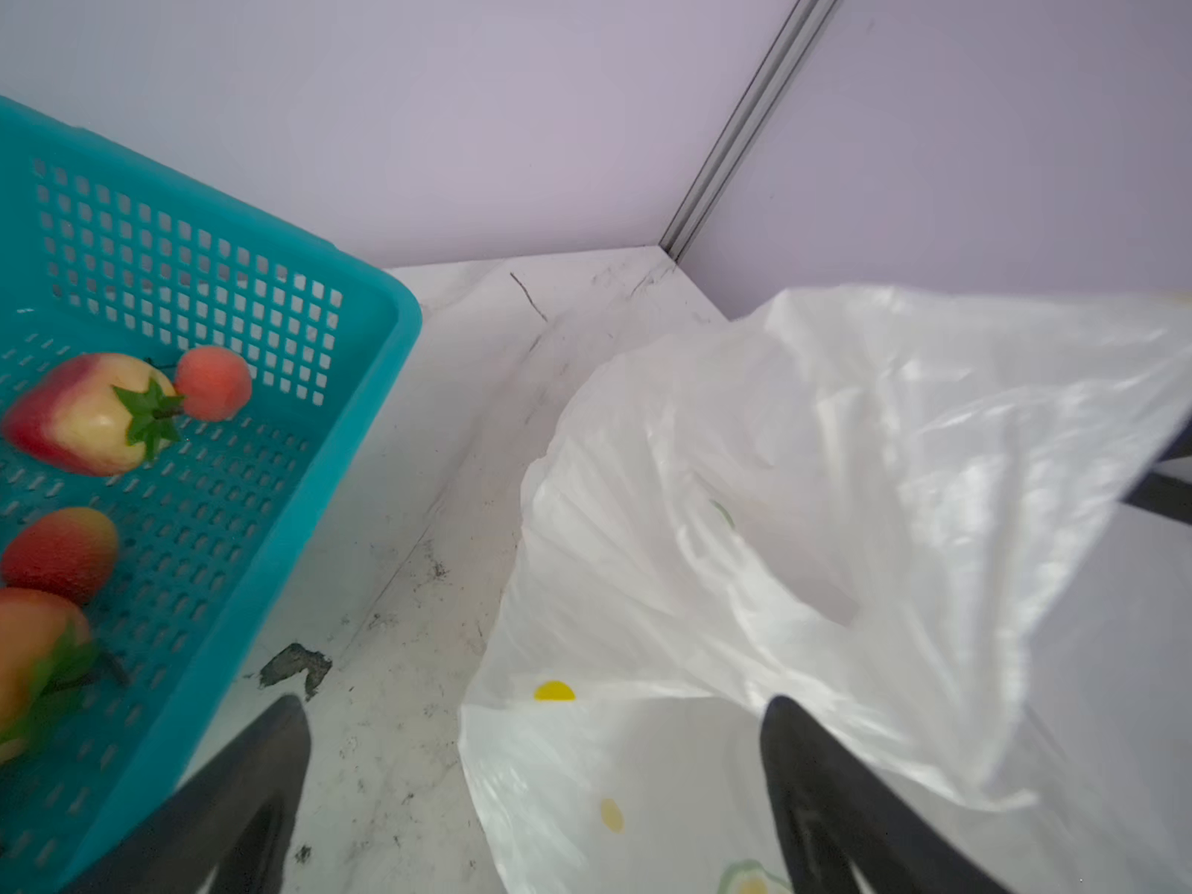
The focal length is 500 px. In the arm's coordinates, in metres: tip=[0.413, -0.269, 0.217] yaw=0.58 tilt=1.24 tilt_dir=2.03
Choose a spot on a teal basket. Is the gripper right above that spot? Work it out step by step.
Teal basket: at (381, 325)
Going straight down, the gripper lands at: (390, 860)
Gap right in the picture ≈ -0.060 m
Gap up in the picture ≈ 0.210 m
Picture right, in the arm's axes = (cos(yaw), sin(yaw)) = (cos(0.58), sin(0.58)) = (0.836, 0.548)
Picture up, in the arm's axes = (-sin(yaw), cos(yaw)) = (-0.548, 0.836)
Move = gap right × picture right + gap up × picture up = -0.060 × (0.836, 0.548) + 0.210 × (-0.548, 0.836) = (-0.165, 0.143) m
New position = tip + move = (0.413, -0.269) + (-0.165, 0.143) = (0.248, -0.126) m
Length of the move = √((-0.165)² + 0.143²) = 0.218 m
Lined up (within 0.02 m)? 0.218 ≥ 0.02, so no
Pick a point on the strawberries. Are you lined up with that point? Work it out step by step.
Strawberries: at (86, 414)
Going straight down, the gripper lands at: (390, 860)
Gap right in the picture ≈ -0.180 m
Gap up in the picture ≈ 0.149 m
Picture right, in the arm's axes = (cos(yaw), sin(yaw)) = (cos(0.58), sin(0.58)) = (0.836, 0.548)
Picture up, in the arm's axes = (-sin(yaw), cos(yaw)) = (-0.548, 0.836)
Move = gap right × picture right + gap up × picture up = -0.180 × (0.836, 0.548) + 0.149 × (-0.548, 0.836) = (-0.232, 0.026) m
New position = tip + move = (0.413, -0.269) + (-0.232, 0.026) = (0.181, -0.243) m
Length of the move = √((-0.232)² + 0.026²) = 0.233 m
Lined up (within 0.02 m)? 0.233 ≥ 0.02, so no
